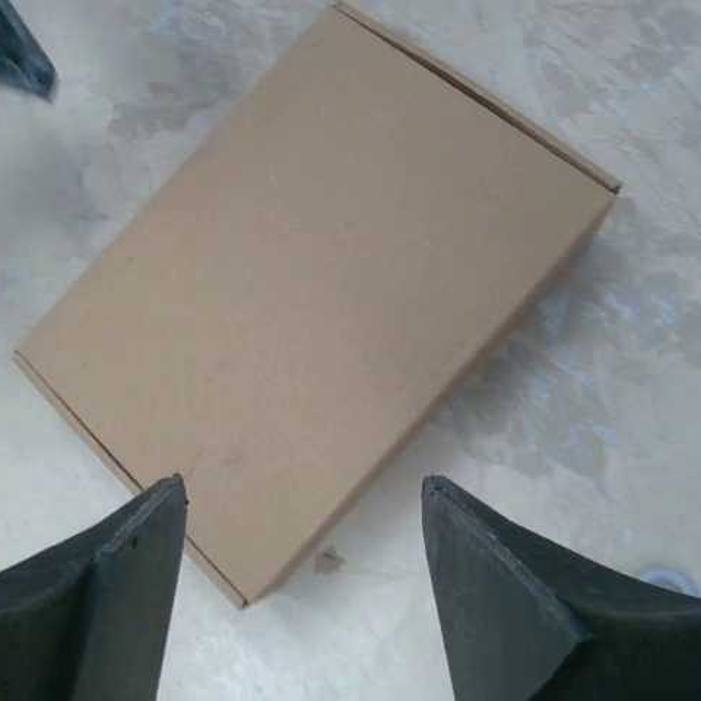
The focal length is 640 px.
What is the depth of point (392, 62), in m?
0.325
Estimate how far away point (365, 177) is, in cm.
31.5
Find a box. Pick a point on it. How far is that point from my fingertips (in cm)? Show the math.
Where the fingertips would meet: pixel (304, 471), depth ≈ 14.8 cm
Box: pixel (263, 335), depth ≈ 30.9 cm
Forward = object depth - fingertip depth = 30.9 - 14.8 = 16.1 cm
Right of the fingertips ≈ -2.2 cm
Down from the fingertips ≈ -3.8 cm
Straight-line distance = sqrt(forward^2 + right^2 + down^2) = sqrt(16.1^2 + (-2.2)^2 + (-3.8)^2) = 16.7 cm
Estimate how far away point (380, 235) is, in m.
0.308
